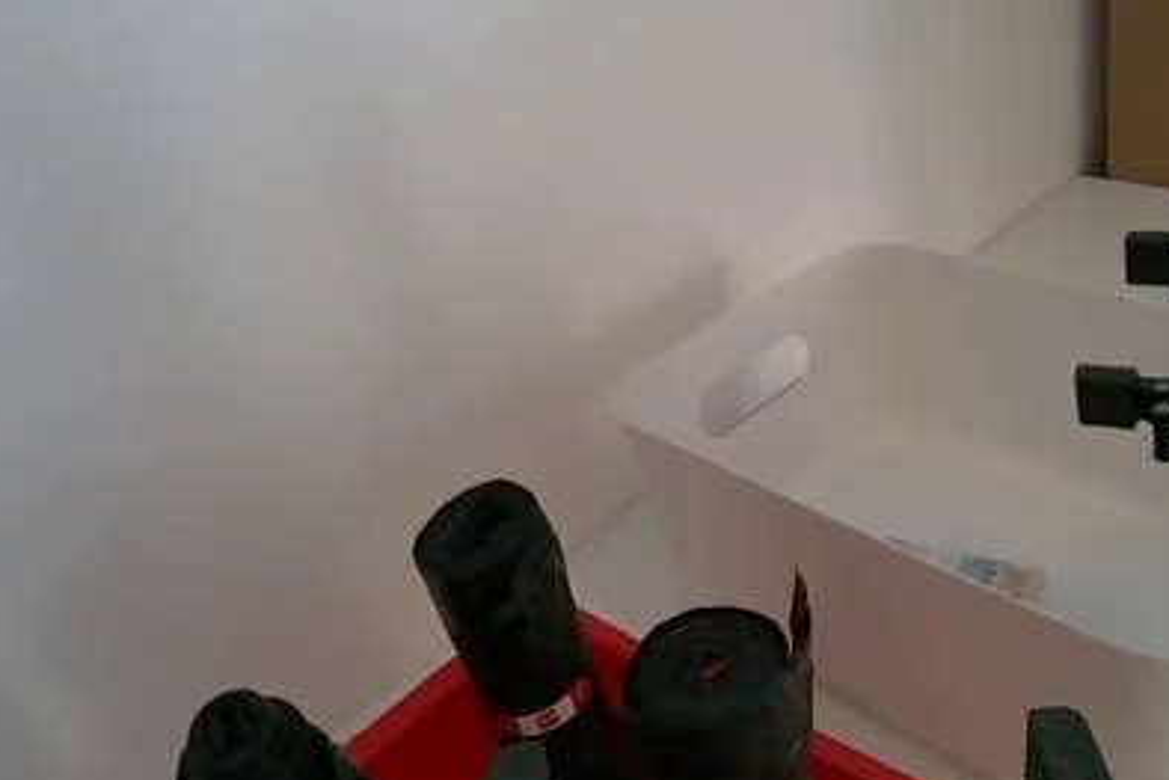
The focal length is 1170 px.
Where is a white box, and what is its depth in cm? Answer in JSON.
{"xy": [885, 404], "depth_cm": 65.4}
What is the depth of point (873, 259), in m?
0.619
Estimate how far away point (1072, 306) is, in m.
0.551
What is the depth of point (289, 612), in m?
0.507
